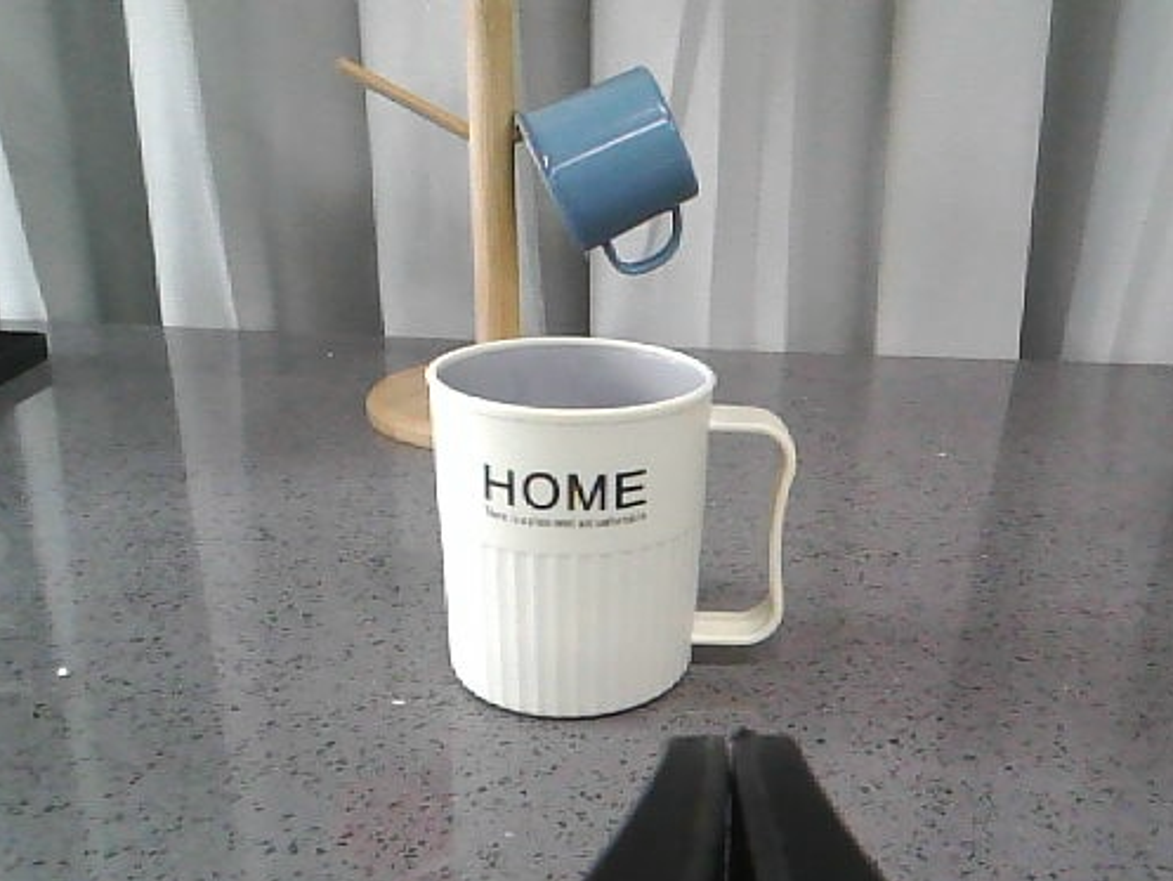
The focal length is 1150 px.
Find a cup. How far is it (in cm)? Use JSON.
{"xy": [567, 438], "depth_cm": 30.2}
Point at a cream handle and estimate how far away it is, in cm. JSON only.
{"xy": [718, 627], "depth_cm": 36.9}
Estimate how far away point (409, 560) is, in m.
0.436
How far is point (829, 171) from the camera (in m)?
0.715
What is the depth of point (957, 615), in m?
0.416
